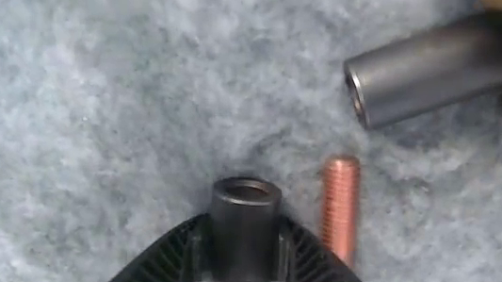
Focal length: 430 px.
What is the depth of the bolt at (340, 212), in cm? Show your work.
Actual size ~ 1.0 cm
Opposite edges: (321, 212), (358, 212)
Size in the image = 358 - 321 = 37 px
Depth = focal length * actual size / size in the image = 430 * 1.0 / 37 = 11.6 cm
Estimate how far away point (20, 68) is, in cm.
11.7
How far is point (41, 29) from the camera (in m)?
0.113
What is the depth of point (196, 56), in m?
0.113
